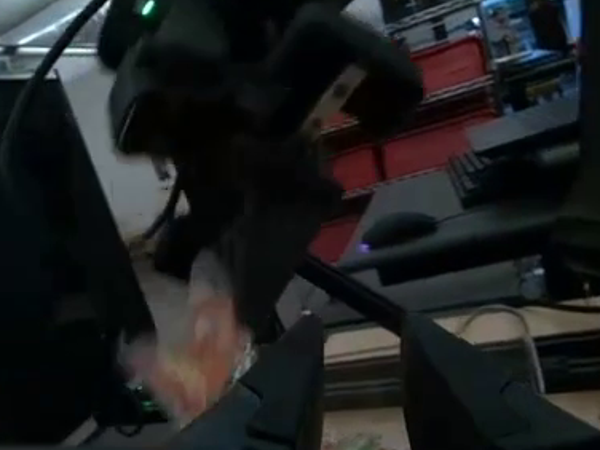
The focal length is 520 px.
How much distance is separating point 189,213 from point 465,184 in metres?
0.756

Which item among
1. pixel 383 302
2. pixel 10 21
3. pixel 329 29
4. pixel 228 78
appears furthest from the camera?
pixel 10 21

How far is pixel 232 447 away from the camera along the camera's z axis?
0.057 metres

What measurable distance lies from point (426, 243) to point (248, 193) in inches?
23.62

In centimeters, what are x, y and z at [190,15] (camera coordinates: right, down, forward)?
(-5.9, -11.3, 28.4)

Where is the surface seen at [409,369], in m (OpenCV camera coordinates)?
(0.019, 0.025, 0.090)

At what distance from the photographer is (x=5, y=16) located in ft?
13.304

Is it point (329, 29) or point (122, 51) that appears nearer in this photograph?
point (329, 29)

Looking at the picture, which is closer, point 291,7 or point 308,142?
point 308,142

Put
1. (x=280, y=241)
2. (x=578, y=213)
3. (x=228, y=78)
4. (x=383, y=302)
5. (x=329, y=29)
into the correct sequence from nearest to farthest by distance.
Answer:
(x=329, y=29) < (x=280, y=241) < (x=228, y=78) < (x=578, y=213) < (x=383, y=302)

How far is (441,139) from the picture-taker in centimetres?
241.2

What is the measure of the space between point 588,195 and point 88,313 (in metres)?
0.552

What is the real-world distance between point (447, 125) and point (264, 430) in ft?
8.189

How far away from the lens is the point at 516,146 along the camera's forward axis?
0.787m

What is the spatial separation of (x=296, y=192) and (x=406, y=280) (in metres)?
0.589

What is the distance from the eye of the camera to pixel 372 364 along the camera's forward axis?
56.4 cm

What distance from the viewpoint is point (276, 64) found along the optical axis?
21.9 centimetres

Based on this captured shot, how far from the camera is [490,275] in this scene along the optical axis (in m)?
0.795

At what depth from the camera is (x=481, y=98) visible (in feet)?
8.049

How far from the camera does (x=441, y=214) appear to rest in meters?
0.909

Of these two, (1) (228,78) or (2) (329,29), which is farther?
(1) (228,78)

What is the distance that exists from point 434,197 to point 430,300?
0.944ft

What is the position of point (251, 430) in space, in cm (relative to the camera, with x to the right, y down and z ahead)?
(-0.6, 2.5, 6.1)
